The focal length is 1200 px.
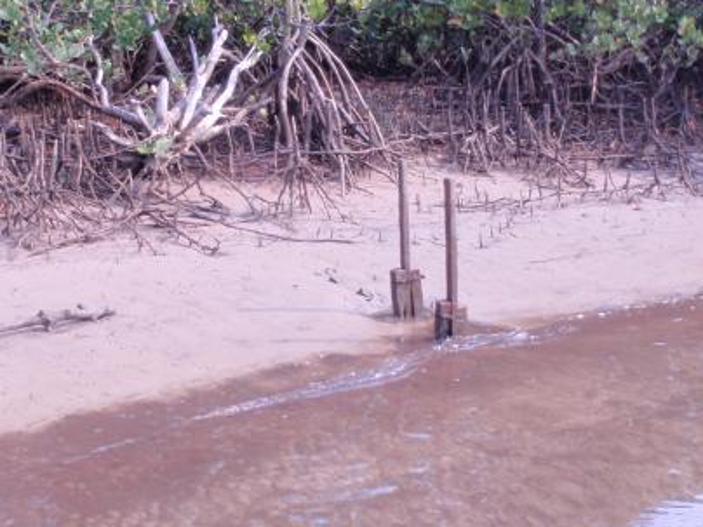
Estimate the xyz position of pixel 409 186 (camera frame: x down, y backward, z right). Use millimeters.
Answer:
(-683, -10686, 519)

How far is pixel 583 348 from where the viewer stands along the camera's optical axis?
6936 mm

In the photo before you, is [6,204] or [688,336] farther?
[6,204]

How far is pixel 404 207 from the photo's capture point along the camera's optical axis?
690cm

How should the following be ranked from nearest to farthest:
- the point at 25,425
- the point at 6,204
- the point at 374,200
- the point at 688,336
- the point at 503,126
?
the point at 25,425
the point at 688,336
the point at 6,204
the point at 374,200
the point at 503,126

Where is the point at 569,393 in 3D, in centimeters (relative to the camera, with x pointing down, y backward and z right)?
(67, -619, 112)

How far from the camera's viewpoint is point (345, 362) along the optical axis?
21.5ft

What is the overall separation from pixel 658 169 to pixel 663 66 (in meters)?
1.55

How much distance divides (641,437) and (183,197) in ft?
16.1

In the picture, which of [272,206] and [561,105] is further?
[561,105]

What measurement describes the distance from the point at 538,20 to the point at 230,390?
293 inches

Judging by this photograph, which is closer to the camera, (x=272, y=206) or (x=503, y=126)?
(x=272, y=206)

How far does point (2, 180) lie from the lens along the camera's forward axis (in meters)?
8.58

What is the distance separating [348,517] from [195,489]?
0.67m

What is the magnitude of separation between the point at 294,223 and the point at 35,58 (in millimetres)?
2281

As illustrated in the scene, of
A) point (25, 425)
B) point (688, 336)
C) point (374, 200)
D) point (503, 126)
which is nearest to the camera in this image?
point (25, 425)

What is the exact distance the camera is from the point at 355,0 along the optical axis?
10.7 meters

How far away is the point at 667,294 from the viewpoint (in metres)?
8.12

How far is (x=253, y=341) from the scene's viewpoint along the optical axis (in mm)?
6754

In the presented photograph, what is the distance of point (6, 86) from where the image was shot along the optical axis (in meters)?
9.81

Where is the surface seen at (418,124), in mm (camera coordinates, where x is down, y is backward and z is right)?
(-1401, -12041, 674)

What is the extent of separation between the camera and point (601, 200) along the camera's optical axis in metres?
10.4

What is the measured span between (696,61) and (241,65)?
5671 mm
